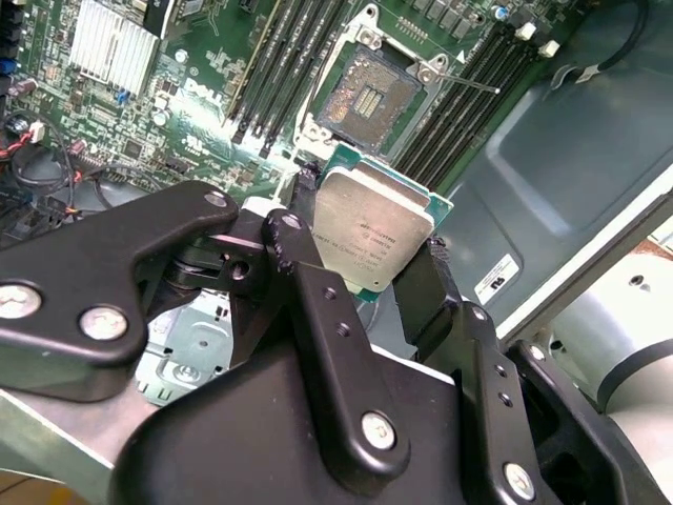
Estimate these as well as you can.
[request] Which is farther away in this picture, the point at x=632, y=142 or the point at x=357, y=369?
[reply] From the camera's viewpoint, the farther of the point at x=632, y=142 and the point at x=357, y=369 is the point at x=632, y=142.
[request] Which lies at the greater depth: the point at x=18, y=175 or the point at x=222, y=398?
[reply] Between the point at x=222, y=398 and the point at x=18, y=175, the one that lies farther from the camera is the point at x=18, y=175.
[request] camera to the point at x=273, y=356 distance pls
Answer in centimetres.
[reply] The camera sees the point at x=273, y=356 at a depth of 7.7 centimetres.
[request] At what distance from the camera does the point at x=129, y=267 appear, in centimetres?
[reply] The point at x=129, y=267 appears at a camera distance of 7.3 centimetres.
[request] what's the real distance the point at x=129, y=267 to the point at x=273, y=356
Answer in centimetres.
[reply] The 3D distance between the point at x=129, y=267 and the point at x=273, y=356 comes to 3.0 centimetres.
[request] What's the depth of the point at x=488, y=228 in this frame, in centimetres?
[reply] The range from the camera to the point at x=488, y=228 is 26.2 centimetres.
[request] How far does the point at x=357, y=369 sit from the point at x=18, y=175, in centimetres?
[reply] Measured point to point, the point at x=18, y=175 and the point at x=357, y=369 are 32.4 centimetres apart.
